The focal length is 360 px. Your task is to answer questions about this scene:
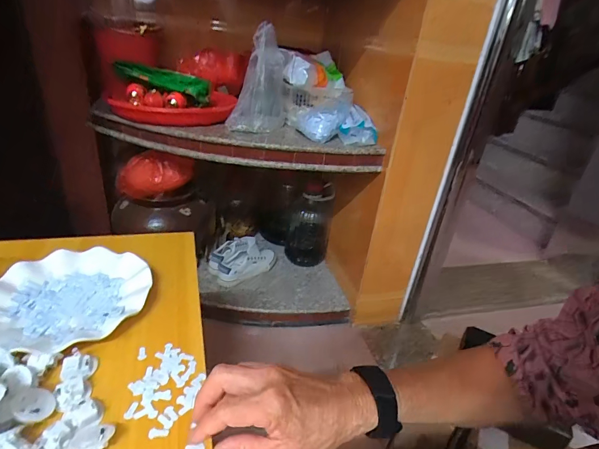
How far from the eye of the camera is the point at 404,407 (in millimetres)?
326

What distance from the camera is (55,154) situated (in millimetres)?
1138

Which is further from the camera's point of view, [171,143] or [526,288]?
[526,288]

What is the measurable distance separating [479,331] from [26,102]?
52.24 inches

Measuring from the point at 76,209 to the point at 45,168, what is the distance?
165mm

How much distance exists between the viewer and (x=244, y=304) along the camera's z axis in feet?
3.770

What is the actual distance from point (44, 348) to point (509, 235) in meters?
1.921

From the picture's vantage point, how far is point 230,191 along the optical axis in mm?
1381

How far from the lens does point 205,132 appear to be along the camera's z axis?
909mm

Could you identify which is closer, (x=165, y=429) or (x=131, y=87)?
(x=165, y=429)

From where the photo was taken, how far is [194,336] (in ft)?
1.399

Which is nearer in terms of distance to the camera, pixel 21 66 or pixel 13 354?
pixel 13 354

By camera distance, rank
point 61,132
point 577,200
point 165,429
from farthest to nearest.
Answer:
point 577,200, point 61,132, point 165,429

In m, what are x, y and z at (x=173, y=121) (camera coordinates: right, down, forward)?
(-0.329, -0.270, 0.932)

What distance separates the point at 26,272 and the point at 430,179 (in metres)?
0.932

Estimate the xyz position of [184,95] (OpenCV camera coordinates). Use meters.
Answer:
(-0.333, -0.372, 1.029)

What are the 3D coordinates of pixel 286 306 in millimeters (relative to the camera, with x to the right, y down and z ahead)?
(-41, 268, 1158)

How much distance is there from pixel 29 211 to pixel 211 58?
0.820m

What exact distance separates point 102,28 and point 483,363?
50.63 inches

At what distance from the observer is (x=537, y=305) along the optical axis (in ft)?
4.532

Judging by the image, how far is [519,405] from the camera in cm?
34.2

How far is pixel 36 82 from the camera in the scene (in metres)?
1.005

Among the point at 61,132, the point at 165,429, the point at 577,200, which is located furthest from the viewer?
the point at 577,200
